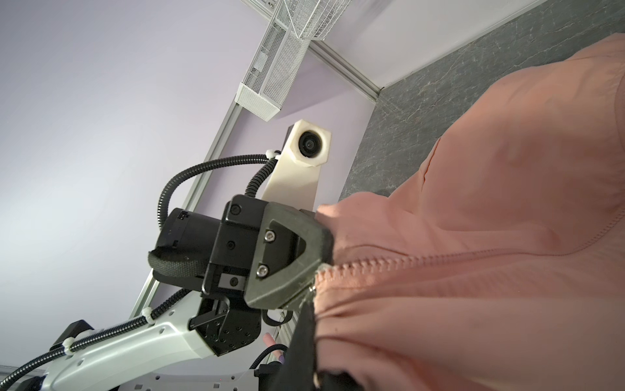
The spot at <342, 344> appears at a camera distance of 65 mm.
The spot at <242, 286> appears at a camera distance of 163 mm.
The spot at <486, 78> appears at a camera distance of 395 mm.
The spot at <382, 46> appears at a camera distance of 617 mm.
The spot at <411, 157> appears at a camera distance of 485 mm.
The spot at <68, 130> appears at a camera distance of 500 mm.
